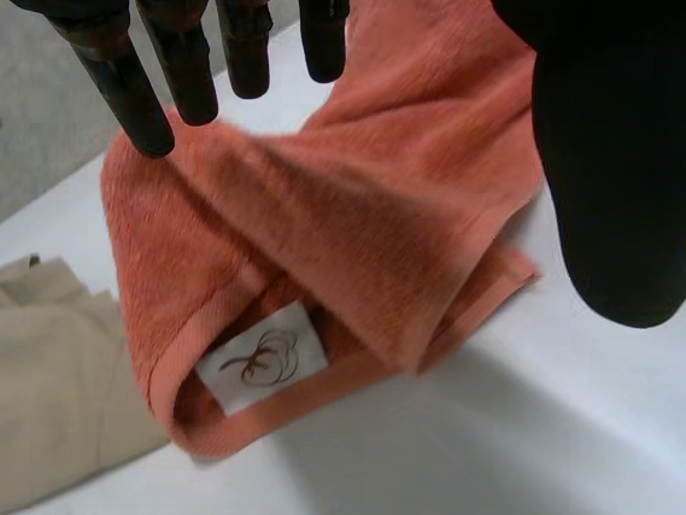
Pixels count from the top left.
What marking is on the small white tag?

It has a brown line drawing of looping, rounded shapes with a stem.

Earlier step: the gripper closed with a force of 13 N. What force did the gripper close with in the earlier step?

The gripper closed with a force of 13 N.

Depth of the point at x=37, y=347 from the viewer?

23.8 cm

Estimate how far from the lens the point at x=235, y=425 is.

19.9 cm

Which of the point at x=103, y=147 and the white label at x=262, y=357 is the camera farther from?

the point at x=103, y=147

Say the depth of the point at x=78, y=204.

54.4 cm

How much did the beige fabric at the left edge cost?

The photo can't show what the beige fabric cost.

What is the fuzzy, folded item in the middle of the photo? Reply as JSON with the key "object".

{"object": "towel"}

